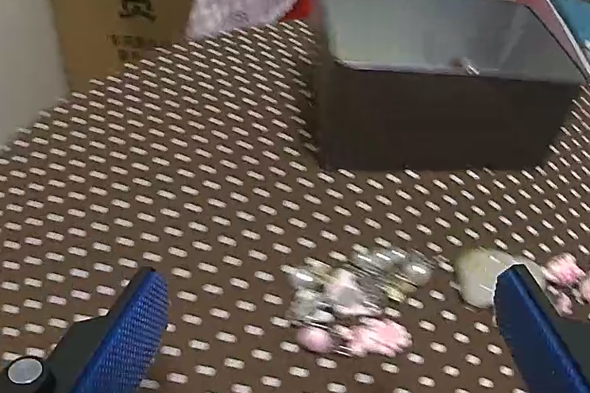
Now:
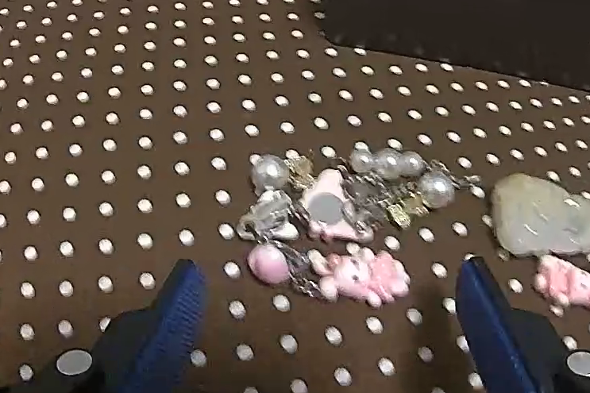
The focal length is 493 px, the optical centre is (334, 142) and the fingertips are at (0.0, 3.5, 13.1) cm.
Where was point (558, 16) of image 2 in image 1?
[489, 124]
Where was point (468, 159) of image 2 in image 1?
[436, 243]
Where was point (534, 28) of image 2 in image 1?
[472, 136]
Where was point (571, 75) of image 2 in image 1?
[507, 161]
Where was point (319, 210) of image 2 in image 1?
[340, 299]
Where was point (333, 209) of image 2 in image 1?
[349, 296]
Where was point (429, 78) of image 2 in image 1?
[399, 186]
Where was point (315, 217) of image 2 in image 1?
[338, 303]
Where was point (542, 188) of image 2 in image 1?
[492, 256]
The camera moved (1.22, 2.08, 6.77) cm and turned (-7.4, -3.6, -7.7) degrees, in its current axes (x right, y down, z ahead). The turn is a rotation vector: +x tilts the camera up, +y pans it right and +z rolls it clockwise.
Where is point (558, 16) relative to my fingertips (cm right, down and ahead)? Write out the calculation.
Same point in image 1: (489, 124)
Lens distortion: too large to triangulate
Estimated depth ≈ 17.9 cm
Right of the camera ≈ 9.0 cm
Down from the camera ≈ -5.1 cm
From the fingertips = (right, down, depth) - fingertips = (9.0, -5.1, 17.9) - (0.0, 3.5, 13.1) = (9.0, -8.6, 4.8) cm
Between the fingers? no
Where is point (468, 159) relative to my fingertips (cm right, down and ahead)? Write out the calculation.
Same point in image 1: (436, 243)
Lens distortion: too large to triangulate
Estimated depth ≈ 17.2 cm
Right of the camera = (x - centre x) · depth / focal length = (468 - 334) · 17.2 / 493 = 4.7 cm
Down from the camera = (y - centre y) · depth / focal length = (159 - 142) · 17.2 / 493 = 0.6 cm
From the fingertips = (right, down, depth) - fingertips = (4.7, 0.6, 17.2) - (0.0, 3.5, 13.1) = (4.7, -2.9, 4.1) cm
Between the fingers? no
